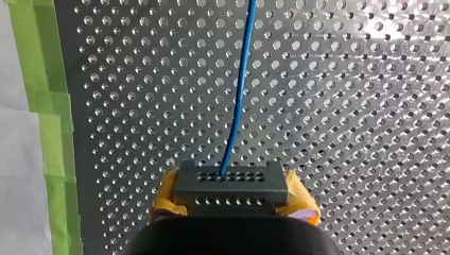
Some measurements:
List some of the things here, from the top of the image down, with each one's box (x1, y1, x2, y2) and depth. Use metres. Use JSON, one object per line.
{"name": "green tape", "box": [8, 0, 83, 255], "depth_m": 0.342}
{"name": "white paper sheet", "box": [0, 0, 29, 110], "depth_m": 0.371}
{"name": "white paper sheet", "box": [0, 108, 52, 255], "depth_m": 0.439}

